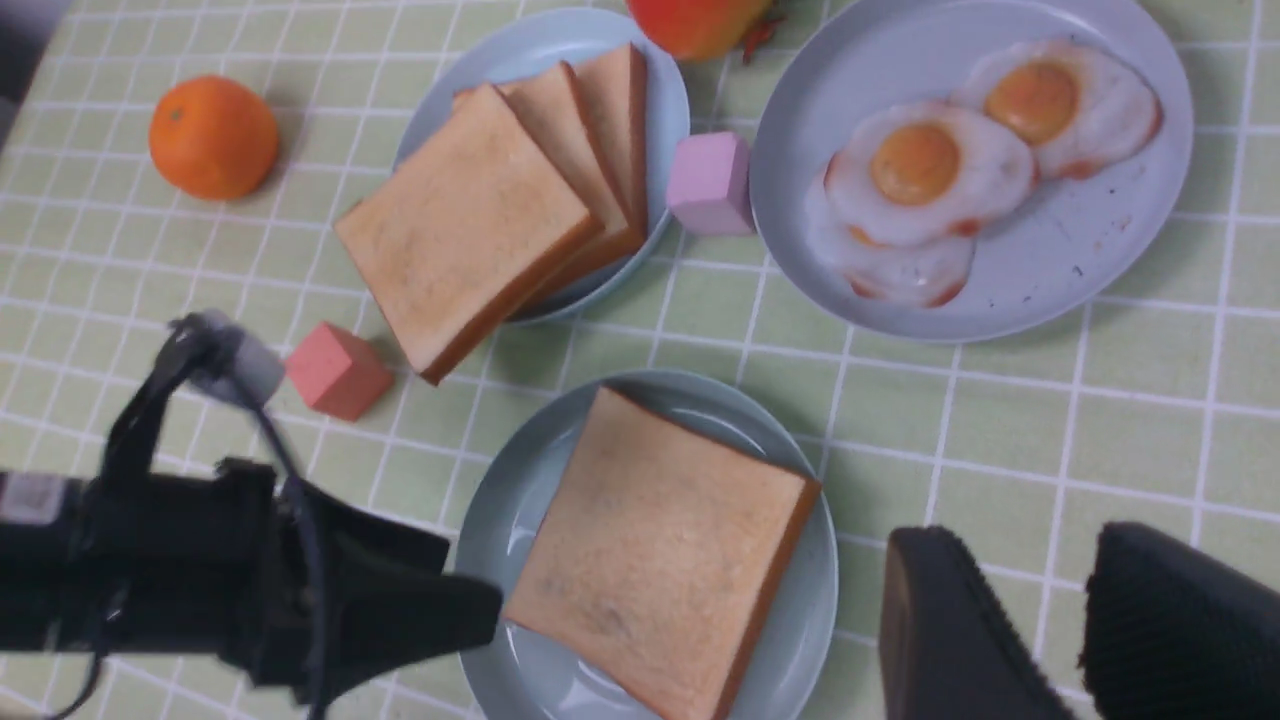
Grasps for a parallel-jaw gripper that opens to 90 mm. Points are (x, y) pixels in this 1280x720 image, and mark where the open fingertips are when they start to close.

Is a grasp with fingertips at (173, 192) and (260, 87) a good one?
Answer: Yes

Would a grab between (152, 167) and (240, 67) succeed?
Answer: No

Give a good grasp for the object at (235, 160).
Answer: [[180, 200], [257, 83]]

